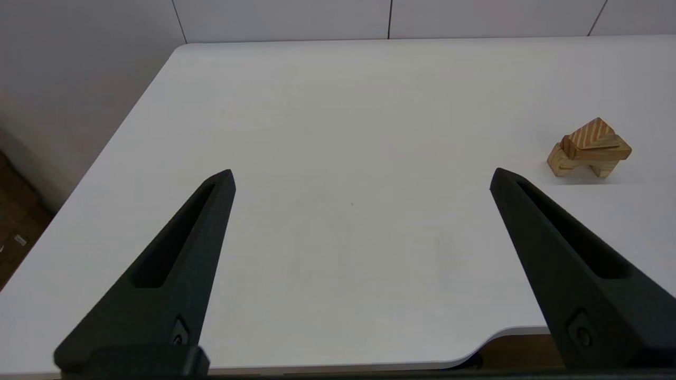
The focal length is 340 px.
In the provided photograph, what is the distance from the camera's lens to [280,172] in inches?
16.24

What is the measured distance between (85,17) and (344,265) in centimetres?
69.2

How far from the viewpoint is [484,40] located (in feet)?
2.19

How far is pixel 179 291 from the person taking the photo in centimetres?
7.1

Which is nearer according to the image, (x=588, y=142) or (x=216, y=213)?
(x=216, y=213)

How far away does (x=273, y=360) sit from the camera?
26.6cm

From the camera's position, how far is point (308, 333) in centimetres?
28.0

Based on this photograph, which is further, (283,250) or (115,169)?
(115,169)

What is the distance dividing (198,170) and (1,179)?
947 millimetres

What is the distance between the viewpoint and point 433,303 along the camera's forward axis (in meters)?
0.30

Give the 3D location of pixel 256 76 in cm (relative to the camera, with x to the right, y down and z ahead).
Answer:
(-14.5, -19.9, 57.2)

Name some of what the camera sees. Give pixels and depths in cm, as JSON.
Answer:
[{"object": "rectangular building block", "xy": [601, 151], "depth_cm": 37.2}, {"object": "table", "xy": [327, 115], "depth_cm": 49.1}, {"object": "triangular building block", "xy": [591, 132], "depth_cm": 37.8}, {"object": "arched building block", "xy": [562, 161], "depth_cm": 39.4}]

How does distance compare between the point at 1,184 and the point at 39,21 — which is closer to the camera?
the point at 39,21

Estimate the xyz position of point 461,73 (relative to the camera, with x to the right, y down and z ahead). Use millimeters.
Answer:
(200, -206, 575)

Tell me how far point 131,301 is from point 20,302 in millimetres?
344

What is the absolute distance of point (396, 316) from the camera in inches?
11.39

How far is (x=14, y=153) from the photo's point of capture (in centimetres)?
89.0

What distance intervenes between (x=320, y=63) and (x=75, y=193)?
1.353 feet
